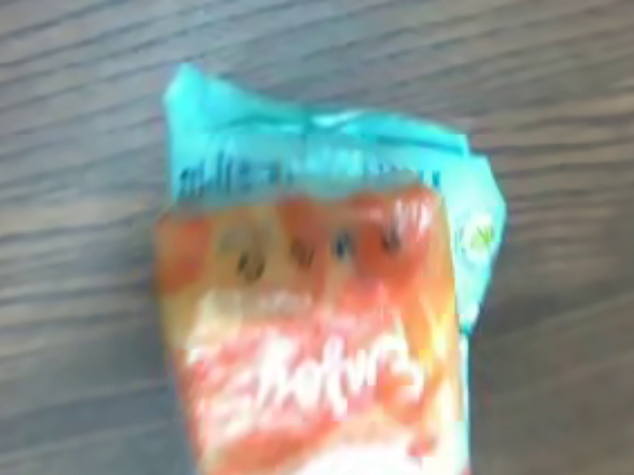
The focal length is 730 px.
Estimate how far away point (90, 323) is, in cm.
25.6
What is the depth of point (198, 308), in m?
0.13
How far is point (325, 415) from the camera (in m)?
0.13
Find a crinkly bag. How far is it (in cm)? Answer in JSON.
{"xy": [314, 249], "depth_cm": 12.8}
